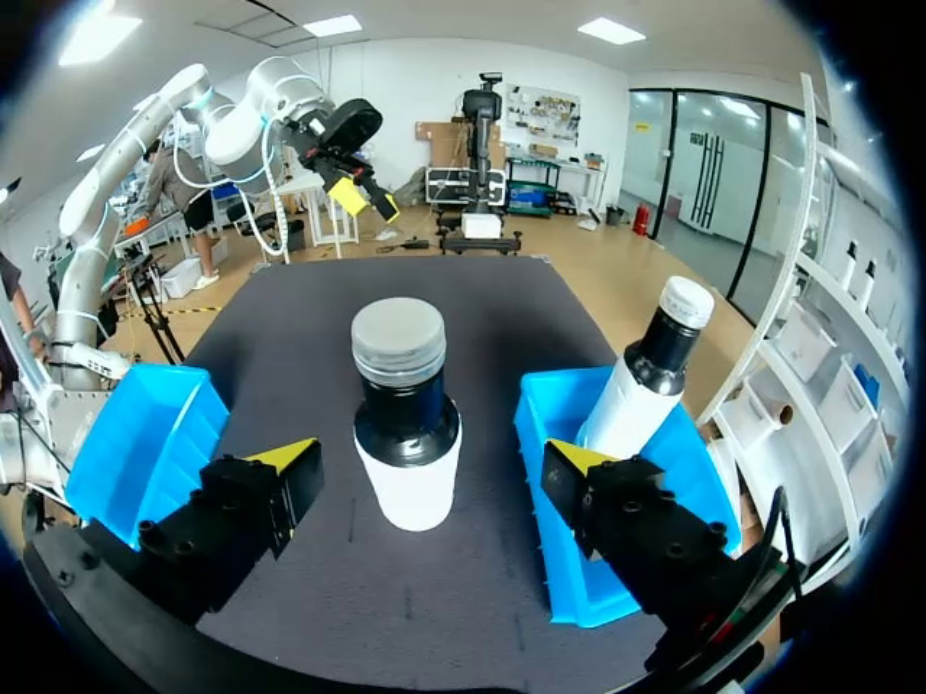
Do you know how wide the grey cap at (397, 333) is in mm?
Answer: 38 millimeters
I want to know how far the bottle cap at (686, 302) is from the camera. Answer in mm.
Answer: 151 millimeters
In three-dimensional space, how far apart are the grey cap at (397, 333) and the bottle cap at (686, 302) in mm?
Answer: 177 millimeters
